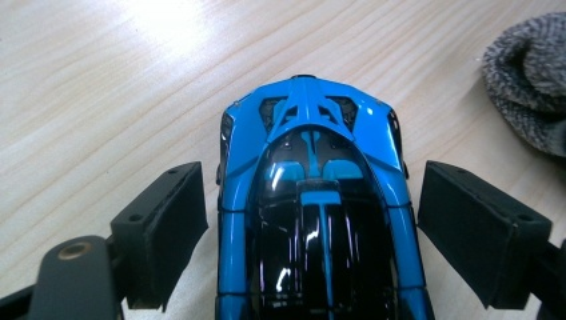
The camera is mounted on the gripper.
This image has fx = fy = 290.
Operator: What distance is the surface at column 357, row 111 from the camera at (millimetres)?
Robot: About 92mm.
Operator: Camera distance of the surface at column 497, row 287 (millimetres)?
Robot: Looks like 63mm.
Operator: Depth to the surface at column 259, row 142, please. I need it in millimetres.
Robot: About 86mm from the camera.
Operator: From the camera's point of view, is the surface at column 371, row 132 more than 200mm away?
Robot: no
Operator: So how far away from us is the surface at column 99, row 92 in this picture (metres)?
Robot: Approximately 0.141m.
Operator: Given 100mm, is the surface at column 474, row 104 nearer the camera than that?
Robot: no
